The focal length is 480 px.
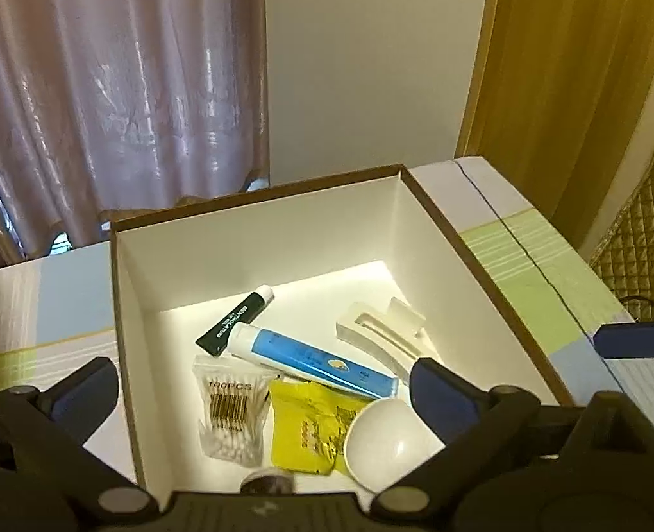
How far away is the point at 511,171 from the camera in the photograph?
2.248 feet

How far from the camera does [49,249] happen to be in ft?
4.466

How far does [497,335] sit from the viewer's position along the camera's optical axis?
12.18 inches

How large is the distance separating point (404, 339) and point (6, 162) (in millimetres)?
1226

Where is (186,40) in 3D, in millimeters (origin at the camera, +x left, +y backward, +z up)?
(356, -1118, 593)

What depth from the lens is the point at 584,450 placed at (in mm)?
71

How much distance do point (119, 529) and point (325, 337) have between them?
355 millimetres

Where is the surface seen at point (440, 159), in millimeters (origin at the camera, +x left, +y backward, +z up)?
(-164, -660, 150)

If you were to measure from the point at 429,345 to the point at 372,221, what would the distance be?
12.0 centimetres

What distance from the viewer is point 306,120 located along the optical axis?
1.080 meters

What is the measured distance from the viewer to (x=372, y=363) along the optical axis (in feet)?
1.284

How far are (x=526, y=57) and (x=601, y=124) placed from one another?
0.989 ft

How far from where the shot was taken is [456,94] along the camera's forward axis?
57.7cm

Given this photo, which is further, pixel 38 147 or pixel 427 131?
pixel 38 147

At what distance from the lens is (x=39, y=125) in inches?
41.93

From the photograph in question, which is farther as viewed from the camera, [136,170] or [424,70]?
[136,170]

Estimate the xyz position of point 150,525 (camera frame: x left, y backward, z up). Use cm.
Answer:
(2.2, -5.3, -3.5)

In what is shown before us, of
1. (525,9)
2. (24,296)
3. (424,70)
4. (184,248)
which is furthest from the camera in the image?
(424,70)

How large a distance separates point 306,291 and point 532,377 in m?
0.222

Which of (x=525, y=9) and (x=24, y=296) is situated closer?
(x=24, y=296)

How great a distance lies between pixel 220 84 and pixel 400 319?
3.558 ft

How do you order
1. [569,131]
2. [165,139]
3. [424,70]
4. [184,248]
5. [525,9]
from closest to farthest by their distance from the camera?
[184,248]
[525,9]
[424,70]
[569,131]
[165,139]

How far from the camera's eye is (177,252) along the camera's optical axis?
361mm
